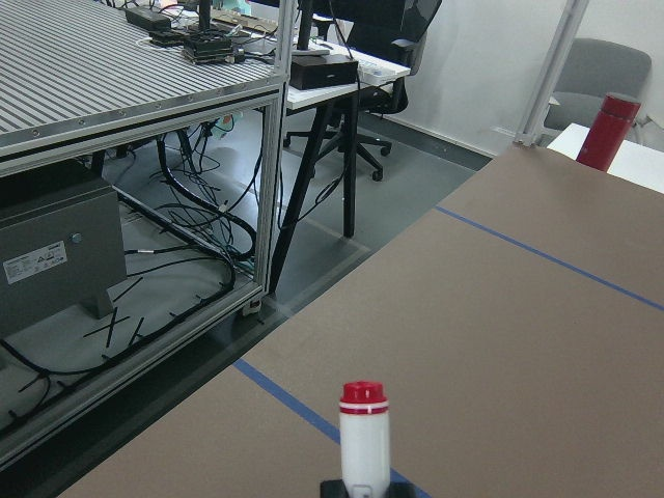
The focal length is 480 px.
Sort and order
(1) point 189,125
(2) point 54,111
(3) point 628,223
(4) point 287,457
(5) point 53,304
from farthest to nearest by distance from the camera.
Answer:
(5) point 53,304, (1) point 189,125, (2) point 54,111, (3) point 628,223, (4) point 287,457

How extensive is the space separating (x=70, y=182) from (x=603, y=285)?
3.771 feet

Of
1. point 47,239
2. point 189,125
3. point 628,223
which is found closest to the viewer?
point 628,223

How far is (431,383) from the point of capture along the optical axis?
16.78 inches

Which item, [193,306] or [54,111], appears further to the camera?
[193,306]

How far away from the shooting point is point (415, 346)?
461mm

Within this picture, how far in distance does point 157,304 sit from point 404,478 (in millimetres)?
1255

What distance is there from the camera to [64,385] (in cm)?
117.3

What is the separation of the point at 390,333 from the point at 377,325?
0.02 metres

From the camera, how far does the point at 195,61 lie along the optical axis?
115.8 cm

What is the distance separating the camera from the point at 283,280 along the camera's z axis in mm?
1834

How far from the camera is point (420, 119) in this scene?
10.013 ft

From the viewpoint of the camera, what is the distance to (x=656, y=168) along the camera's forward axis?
1.28m

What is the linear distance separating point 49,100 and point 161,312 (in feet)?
2.41

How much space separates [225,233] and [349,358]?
1.43 metres

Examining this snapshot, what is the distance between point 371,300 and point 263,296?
1166 mm

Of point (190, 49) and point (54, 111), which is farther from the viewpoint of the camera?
point (190, 49)

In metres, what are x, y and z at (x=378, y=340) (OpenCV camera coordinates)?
(0.044, 0.085, 0.458)

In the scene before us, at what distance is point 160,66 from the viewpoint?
43.46 inches

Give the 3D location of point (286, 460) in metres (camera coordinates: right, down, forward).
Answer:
(-0.033, 0.151, 0.347)

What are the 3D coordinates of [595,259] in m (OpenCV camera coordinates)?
(0.350, 0.012, 0.640)

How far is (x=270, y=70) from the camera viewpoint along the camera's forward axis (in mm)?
1215

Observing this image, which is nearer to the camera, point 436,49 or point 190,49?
point 190,49
